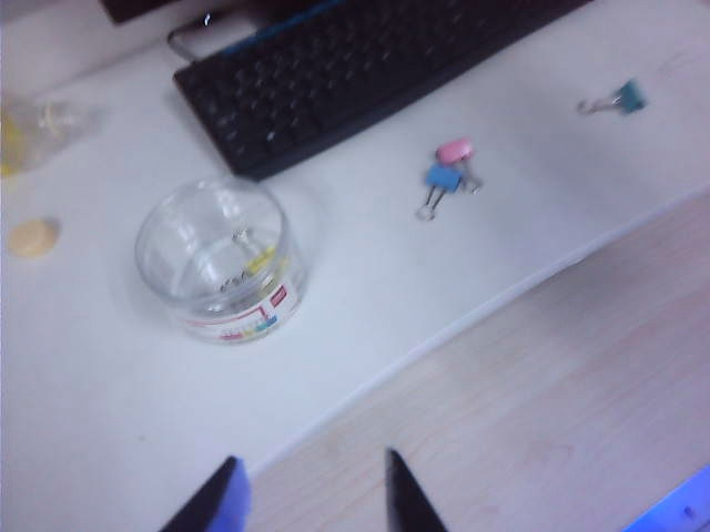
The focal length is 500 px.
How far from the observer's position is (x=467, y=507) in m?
0.343

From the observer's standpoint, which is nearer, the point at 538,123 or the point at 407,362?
the point at 407,362

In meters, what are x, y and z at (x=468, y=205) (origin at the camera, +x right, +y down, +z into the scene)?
(0.083, -0.049, 0.398)

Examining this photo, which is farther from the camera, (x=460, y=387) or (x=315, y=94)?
(x=315, y=94)

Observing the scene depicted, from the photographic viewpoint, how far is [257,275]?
1.031 ft

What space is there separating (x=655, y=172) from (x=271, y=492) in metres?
0.377

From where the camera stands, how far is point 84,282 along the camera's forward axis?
1.313 ft

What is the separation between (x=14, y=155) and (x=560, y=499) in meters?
0.527

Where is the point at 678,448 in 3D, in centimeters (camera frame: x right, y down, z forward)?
(21.6, 12.5, 34.8)

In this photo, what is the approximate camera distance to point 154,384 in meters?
0.351

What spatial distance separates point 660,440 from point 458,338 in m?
0.154

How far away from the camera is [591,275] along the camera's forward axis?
16.52 inches

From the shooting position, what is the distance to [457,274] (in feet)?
1.212

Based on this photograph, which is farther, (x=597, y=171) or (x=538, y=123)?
(x=538, y=123)

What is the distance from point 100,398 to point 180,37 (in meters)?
0.398

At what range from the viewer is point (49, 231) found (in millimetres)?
422

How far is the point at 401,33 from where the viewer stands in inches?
18.45

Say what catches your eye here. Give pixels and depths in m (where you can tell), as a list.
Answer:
- desk (100,376): 0.358 m
- clear jar (216,262)
